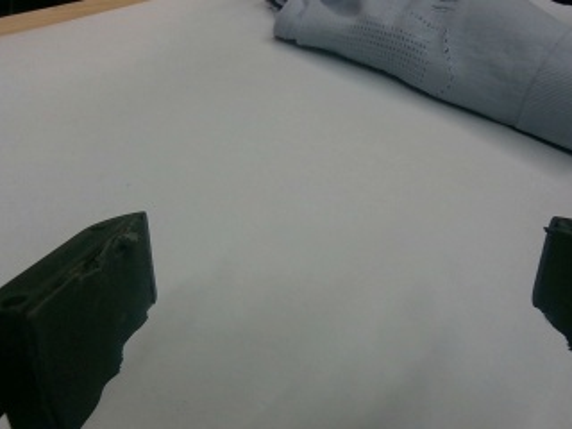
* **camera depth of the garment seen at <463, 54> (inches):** 10.2
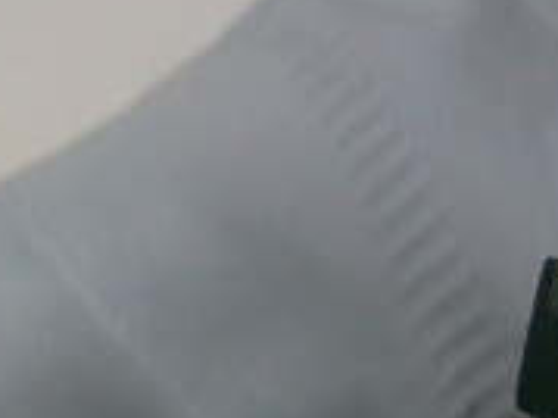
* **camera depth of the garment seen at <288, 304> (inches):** 7.2
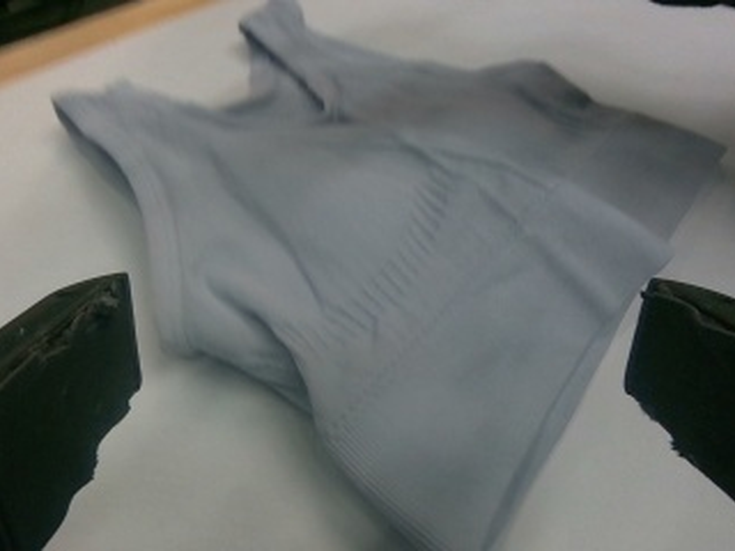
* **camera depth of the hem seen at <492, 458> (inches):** 6.9
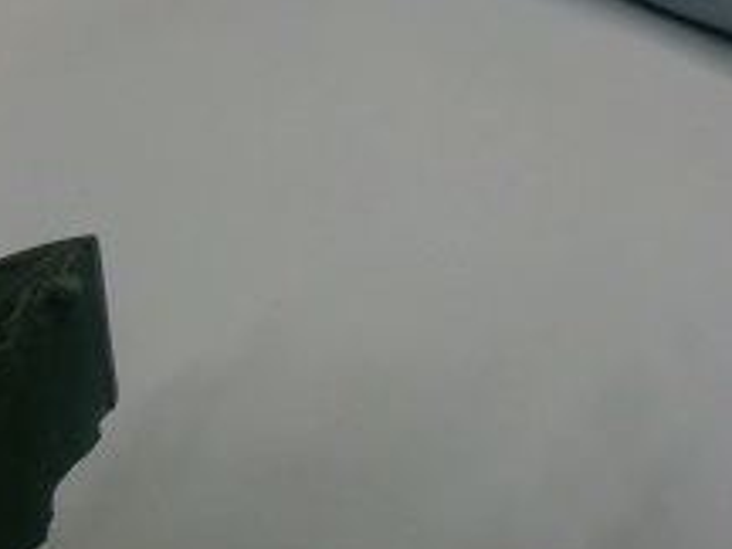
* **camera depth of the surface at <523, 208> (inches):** 8.2
